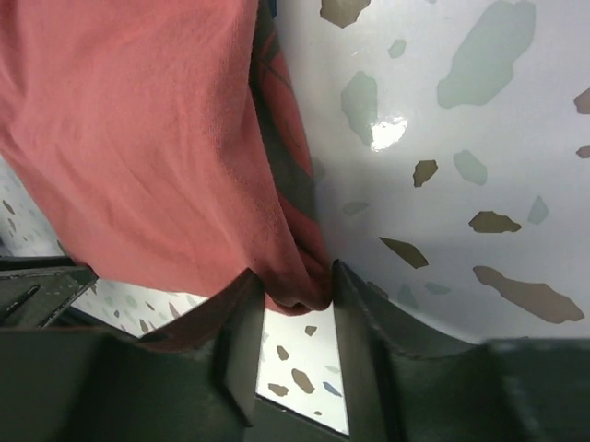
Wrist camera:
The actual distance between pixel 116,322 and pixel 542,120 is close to 0.38 meters.
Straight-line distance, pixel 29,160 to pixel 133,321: 0.17 meters.
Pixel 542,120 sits 0.09 meters from the camera.
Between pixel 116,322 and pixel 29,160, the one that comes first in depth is pixel 29,160.
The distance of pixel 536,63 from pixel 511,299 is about 0.07 meters.
